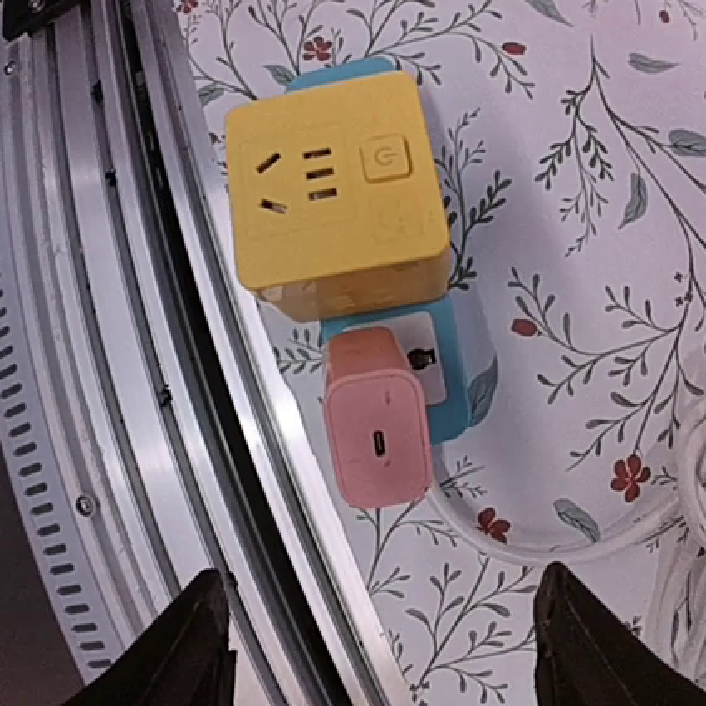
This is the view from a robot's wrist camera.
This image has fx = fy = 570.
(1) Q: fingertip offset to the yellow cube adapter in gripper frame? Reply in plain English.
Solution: Approximately 10 mm to the left, 41 mm up and 83 mm forward.
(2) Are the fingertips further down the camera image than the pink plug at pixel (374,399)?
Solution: Yes.
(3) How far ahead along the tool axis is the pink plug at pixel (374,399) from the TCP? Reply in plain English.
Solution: 63 mm along the approach axis.
